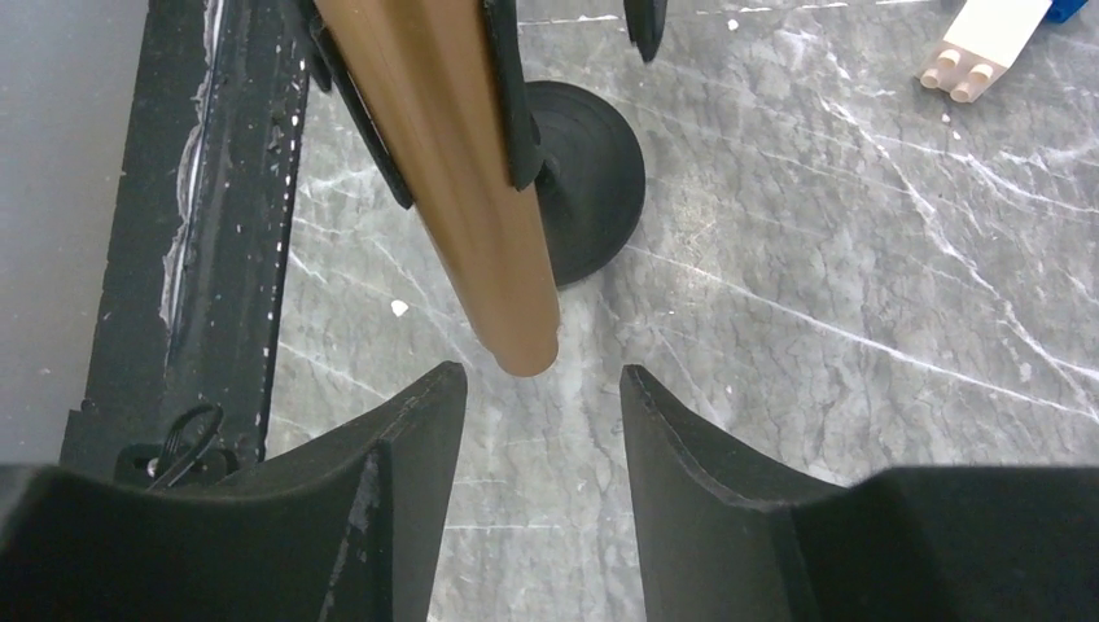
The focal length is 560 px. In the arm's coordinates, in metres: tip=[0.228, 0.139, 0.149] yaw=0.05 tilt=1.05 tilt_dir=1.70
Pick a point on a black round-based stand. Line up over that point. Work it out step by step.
Black round-based stand: pixel (589, 182)
Spot straight below the gripper: (591, 393)
Error right in the picture ~ 0.002 m
Error up in the picture ~ 0.108 m
Picture right, in the arm's axes = (cos(yaw), sin(yaw)) = (cos(0.05), sin(0.05)) = (0.999, 0.050)
Picture up, in the arm's axes = (-sin(yaw), cos(yaw)) = (-0.050, 0.999)
Move = error right * picture right + error up * picture up = 0.002 * (0.999, 0.050) + 0.108 * (-0.050, 0.999) = (-0.003, 0.108) m
Target = tip + move = (0.228, 0.139) + (-0.003, 0.108) = (0.225, 0.247) m
Distance to move = sqrt((-0.003)**2 + 0.108**2) = 0.108 m
Lined up before the move (within 0.02 m)? 0.108 >= 0.02, so no
